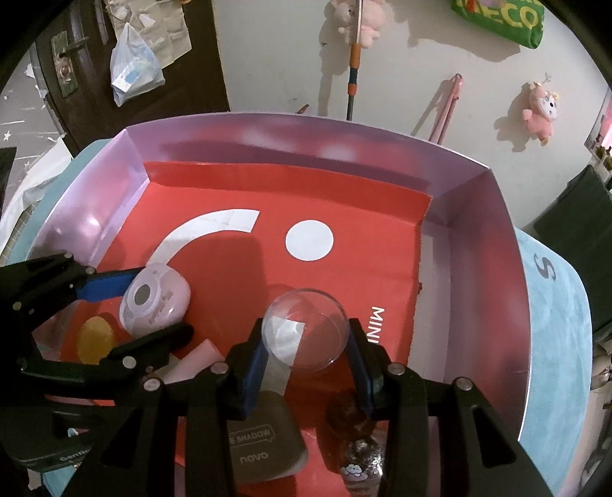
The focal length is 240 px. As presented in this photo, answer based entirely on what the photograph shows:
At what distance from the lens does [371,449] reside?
0.077 meters

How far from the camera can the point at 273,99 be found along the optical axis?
0.929 meters

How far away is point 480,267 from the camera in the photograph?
10.8 centimetres

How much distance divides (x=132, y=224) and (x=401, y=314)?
23.3 centimetres

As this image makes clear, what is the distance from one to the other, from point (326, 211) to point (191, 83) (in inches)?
42.85

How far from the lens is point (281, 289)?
0.143m

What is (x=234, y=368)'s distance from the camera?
0.080 m

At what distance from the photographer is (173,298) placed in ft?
0.386

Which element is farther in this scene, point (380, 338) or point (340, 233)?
point (340, 233)

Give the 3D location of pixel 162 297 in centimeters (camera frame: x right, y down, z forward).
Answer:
(-8.2, 1.9, 11.5)

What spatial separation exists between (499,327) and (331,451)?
0.336ft

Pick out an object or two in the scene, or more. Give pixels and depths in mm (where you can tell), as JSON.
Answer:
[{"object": "clear glass cup", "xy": [304, 329]}, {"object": "small dark glittery bottle", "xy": [354, 440], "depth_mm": 83}, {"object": "light blue cloth", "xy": [555, 344]}, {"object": "grey eye-shadow case", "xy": [264, 445], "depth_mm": 84}]

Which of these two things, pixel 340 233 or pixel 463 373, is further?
pixel 340 233

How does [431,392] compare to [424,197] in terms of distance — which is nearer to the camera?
[431,392]

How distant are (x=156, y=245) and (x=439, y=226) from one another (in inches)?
8.85

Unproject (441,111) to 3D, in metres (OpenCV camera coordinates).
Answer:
(0.541, -0.619, 0.673)

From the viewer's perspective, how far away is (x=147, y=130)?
0.498 ft

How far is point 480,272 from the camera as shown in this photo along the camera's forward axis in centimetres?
10.7
